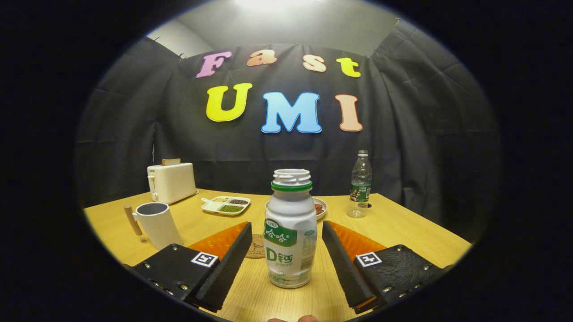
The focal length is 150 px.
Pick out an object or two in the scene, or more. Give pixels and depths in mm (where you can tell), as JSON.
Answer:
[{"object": "clear water bottle", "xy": [360, 185]}, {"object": "plate", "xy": [320, 209]}, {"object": "white cup", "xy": [157, 223]}, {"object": "white toaster", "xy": [171, 181], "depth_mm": 462}, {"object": "white uncapped bottle", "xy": [290, 232], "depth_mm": 118}, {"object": "round brown coaster", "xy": [255, 247], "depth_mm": 255}]

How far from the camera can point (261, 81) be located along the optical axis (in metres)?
0.837

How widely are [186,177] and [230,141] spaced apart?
383mm

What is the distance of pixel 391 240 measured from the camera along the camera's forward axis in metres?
0.241

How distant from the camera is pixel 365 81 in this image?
0.835 m

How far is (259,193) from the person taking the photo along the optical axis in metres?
0.849

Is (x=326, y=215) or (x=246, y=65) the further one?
(x=246, y=65)

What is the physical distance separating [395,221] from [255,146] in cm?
80.0

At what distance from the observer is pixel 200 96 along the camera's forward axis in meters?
0.837

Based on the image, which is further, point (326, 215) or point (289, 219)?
point (326, 215)

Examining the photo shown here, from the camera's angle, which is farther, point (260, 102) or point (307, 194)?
point (260, 102)

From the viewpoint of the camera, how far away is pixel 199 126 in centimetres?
83.9

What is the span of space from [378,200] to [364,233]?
12.31 inches

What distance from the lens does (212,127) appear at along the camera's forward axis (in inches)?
33.03

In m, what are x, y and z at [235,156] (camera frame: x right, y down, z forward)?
(-0.330, -0.074, 0.842)

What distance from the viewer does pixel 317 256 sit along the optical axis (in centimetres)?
23.0

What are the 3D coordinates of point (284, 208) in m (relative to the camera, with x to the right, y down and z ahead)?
(-0.006, 0.042, 0.125)

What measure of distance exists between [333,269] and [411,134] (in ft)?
3.218
